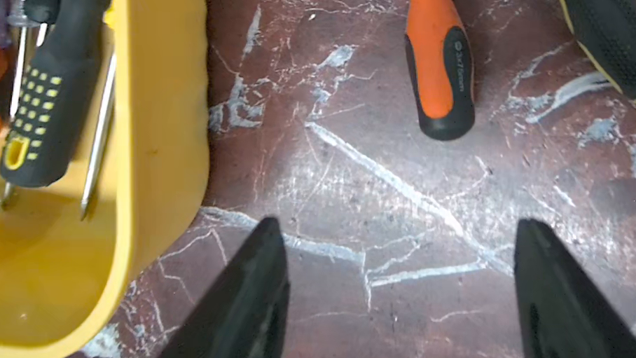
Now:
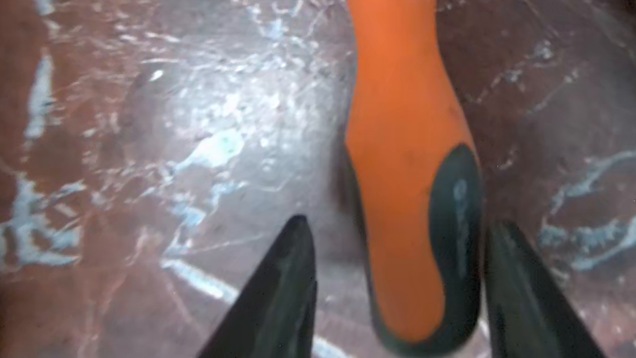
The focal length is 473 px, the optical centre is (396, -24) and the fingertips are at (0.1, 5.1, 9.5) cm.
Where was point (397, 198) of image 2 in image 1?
[428, 44]
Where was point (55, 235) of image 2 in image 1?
[250, 108]
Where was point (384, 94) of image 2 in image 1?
[421, 2]
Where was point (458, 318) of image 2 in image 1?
[461, 112]
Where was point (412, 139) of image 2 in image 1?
[434, 20]
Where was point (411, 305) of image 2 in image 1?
[432, 98]
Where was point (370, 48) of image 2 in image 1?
out of view
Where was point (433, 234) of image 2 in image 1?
[445, 62]
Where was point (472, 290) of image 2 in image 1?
[468, 104]
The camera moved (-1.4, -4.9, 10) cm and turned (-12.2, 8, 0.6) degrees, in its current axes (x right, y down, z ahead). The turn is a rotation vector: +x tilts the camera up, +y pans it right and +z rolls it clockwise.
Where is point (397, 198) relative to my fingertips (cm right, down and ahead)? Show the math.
Match in image 1: (428, 44)
Lens distortion: small
Without the rotation = (428, 44) rotated by (12.2, -8, -0.6) degrees = (362, -57)
Parallax in y = -57 - 198 = -255 px
Pixels from centre = -57 - (-24) = -33 px
Depth = (focal length · move down - pixels from centre · move ahead) / parallax = (473 · (-4.9) - (-33) · 10) / (-255) = (-2317.7 - (-330)) / (-255) = -1987.7 / (-255) = 7.8 cm
Right of the camera ≈ 0.0 cm
Down from the camera ≈ 3.4 cm
From the fingertips = (right, down, depth) - fingertips = (0.0, 3.4, 7.8) - (0.1, 5.1, 9.5) = (-0.1, -1.7, -1.7) cm
Between the fingers? no
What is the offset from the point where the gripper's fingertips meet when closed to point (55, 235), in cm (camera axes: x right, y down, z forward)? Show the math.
Match in image 1: (250, 108)
Lens distortion: small
Without the rotation = (250, 108) rotated by (12.2, -8, -0.6) degrees = (182, 10)
Parallax in y = 10 - 235 = -225 px
Pixels from centre = 10 - (-24) = 34 px
Depth = (focal length · move down - pixels from centre · move ahead) / parallax = (473 · (-4.9) - 34 · 10) / (-225) = (-2317.7 - 340) / (-225) = -2657.7 / (-225) = 11.8 cm
Right of the camera ≈ -8.5 cm
Down from the camera ≈ 6.0 cm
From the fingertips = (right, down, depth) - fingertips = (-8.5, 6.0, 11.8) - (0.1, 5.1, 9.5) = (-8.6, 0.9, 2.3) cm
Between the fingers? no
